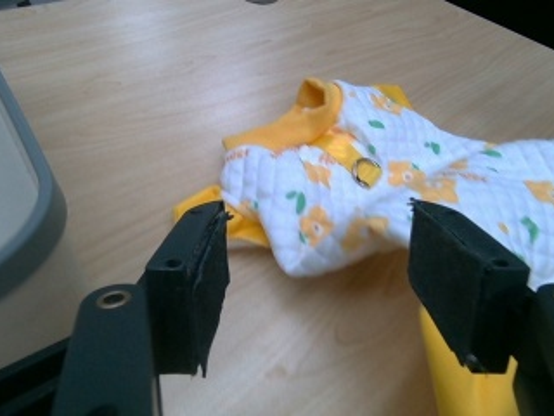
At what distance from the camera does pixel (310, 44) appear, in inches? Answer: 16.1 in, roughly.
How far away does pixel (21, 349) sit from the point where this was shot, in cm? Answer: 14.7 cm, roughly.
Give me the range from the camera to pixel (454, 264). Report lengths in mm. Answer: It's roughly 77 mm from the lens.
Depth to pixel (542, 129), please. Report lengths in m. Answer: I'd estimate 0.347 m.
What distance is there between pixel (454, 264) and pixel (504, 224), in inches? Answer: Close to 5.5 in.
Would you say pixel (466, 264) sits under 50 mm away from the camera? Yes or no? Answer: No
